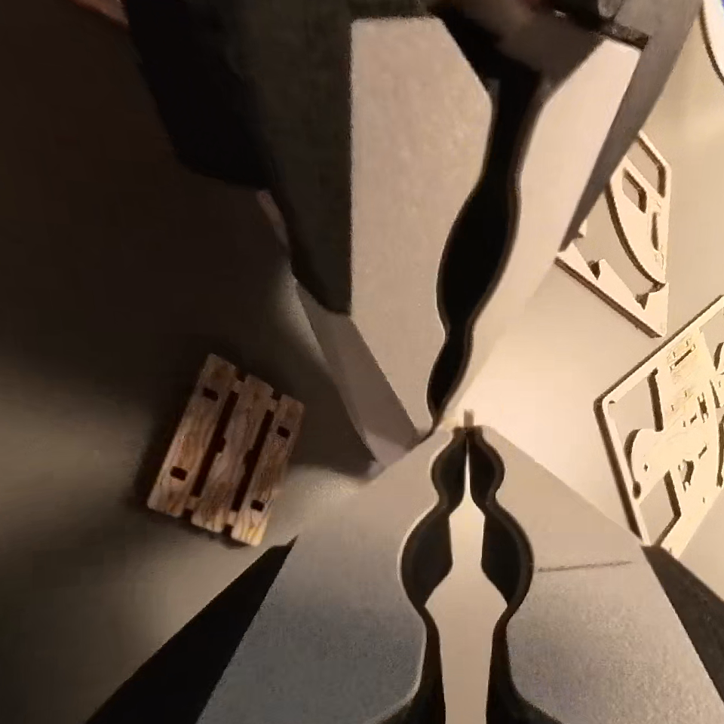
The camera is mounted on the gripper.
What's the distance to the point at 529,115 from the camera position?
It's roughly 10.7 centimetres from the lens.

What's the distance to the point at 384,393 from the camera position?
It's roughly 12.5 centimetres from the lens.

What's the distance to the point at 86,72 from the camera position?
It's roughly 14.1 centimetres from the lens.

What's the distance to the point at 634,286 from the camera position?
It's roughly 26.9 centimetres from the lens.

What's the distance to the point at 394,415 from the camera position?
It's roughly 13.2 centimetres from the lens.

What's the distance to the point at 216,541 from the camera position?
It's roughly 13.3 centimetres from the lens.

